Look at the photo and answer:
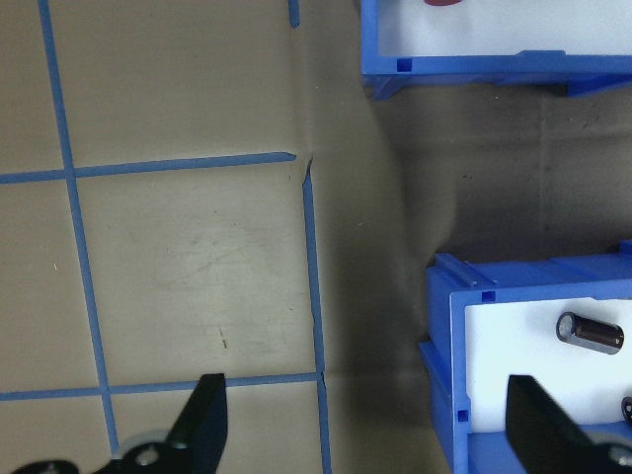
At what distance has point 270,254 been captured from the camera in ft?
1.56

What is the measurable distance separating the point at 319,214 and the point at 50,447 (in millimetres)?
404

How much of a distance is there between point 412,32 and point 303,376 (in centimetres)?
36.6

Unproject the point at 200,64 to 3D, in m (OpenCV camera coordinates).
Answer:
(-0.116, -0.169, 0.446)

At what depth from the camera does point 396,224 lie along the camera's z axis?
46.8cm

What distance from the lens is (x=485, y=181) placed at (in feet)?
1.51

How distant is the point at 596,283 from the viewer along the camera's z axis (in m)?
0.33

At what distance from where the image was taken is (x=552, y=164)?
1.495 ft

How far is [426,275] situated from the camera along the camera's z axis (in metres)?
0.47

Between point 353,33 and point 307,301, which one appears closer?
point 353,33

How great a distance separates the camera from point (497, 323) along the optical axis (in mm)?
458

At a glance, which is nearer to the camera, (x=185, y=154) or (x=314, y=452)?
(x=185, y=154)

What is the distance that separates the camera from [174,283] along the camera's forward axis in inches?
18.98

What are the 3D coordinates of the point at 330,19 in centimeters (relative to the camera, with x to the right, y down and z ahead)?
(1.0, -20.9, 43.7)

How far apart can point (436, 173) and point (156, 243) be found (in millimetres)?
296

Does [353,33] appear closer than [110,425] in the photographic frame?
Yes

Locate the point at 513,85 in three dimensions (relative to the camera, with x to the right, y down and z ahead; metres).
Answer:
(0.187, -0.148, 0.444)

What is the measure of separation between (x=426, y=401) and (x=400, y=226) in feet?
0.64

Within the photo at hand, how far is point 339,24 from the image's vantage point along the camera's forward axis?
43.8 cm

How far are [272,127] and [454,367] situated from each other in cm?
27.8
